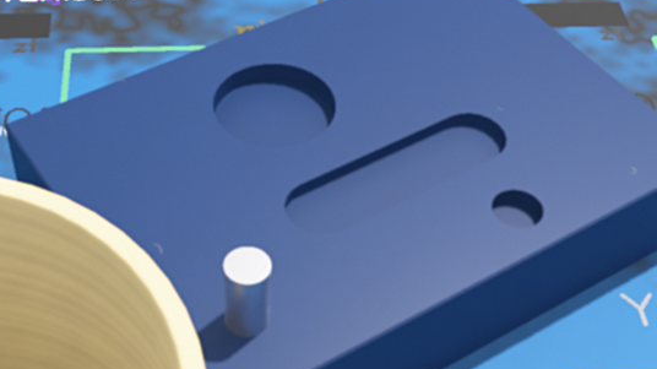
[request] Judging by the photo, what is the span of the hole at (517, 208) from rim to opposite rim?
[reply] roughly 1 cm
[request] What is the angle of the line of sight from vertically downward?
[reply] roughly 44 deg
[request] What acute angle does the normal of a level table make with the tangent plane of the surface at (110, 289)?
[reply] roughly 1 deg
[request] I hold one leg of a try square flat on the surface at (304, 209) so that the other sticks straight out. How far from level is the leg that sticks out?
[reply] roughly 90 deg
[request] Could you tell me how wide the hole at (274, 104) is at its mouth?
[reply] roughly 3 cm
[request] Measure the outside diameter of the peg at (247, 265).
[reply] roughly 1 cm
